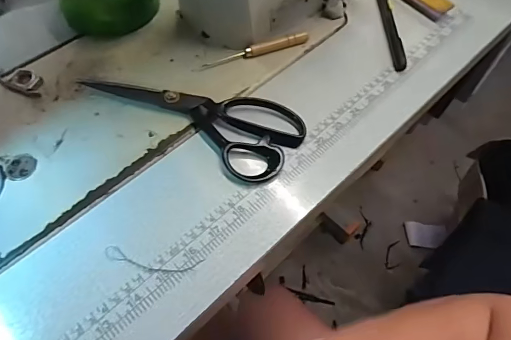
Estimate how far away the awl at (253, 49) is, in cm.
40.4
